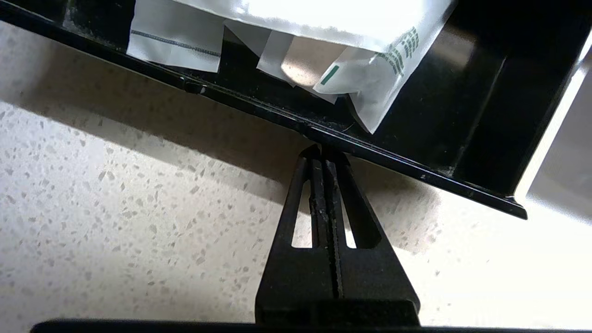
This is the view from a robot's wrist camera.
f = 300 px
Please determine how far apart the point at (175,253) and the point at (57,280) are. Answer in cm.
Around 7.0 centimeters
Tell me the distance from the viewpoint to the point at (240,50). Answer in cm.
Around 14.2 centimeters
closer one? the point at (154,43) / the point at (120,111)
The point at (154,43)
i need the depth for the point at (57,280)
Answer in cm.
Around 16.9 centimeters
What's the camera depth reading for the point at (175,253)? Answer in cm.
Around 16.8 centimeters
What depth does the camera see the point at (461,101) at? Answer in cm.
Around 15.1 centimeters
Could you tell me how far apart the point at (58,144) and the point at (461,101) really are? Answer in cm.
Around 21.1 centimeters
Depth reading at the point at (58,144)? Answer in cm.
Around 15.9 centimeters
